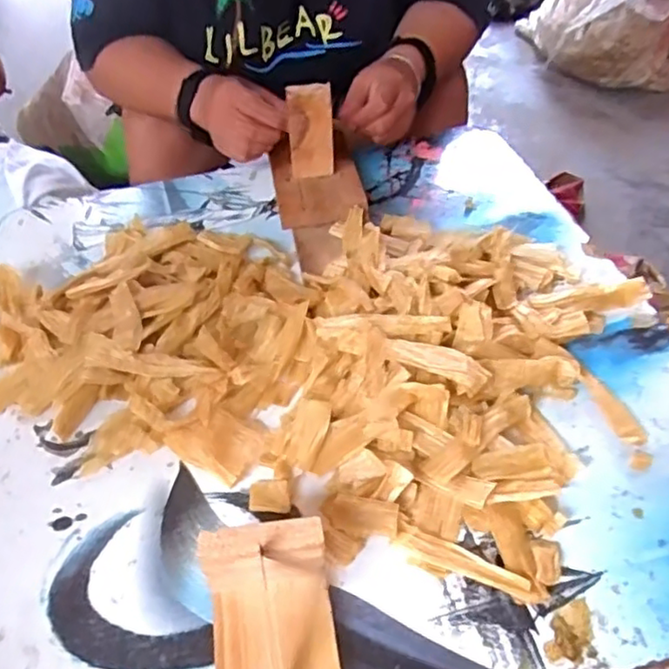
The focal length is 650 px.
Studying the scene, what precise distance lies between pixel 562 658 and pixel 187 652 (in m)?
0.23

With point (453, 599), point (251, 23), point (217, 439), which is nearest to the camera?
point (453, 599)

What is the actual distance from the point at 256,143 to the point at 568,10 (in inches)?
58.01

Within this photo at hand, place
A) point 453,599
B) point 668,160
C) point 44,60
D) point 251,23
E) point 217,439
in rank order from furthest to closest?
point 44,60
point 668,160
point 251,23
point 217,439
point 453,599

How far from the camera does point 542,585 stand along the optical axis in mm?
415

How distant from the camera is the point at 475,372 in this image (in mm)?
486

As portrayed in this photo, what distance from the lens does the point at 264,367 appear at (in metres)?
0.53

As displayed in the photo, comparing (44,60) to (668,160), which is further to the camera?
(44,60)

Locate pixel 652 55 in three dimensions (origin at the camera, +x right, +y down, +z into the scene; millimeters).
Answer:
(835, -734, 1778)

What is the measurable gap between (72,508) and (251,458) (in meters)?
0.14

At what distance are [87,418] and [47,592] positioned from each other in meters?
0.14

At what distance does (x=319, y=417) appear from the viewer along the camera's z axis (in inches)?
19.02

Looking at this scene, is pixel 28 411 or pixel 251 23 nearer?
pixel 28 411

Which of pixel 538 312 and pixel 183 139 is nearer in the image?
pixel 538 312

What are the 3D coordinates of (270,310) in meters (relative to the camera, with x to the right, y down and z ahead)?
(-0.057, -0.021, 0.572)

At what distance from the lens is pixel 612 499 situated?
465 mm

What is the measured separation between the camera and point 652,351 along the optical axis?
0.56 m

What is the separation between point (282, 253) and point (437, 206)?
0.18m

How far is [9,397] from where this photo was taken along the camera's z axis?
0.53 m

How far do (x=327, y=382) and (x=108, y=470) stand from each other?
18.2 centimetres

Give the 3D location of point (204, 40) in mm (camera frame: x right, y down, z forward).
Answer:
(-166, -376, 840)

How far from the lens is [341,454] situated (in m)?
0.47

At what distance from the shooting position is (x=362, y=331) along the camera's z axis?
0.52 meters
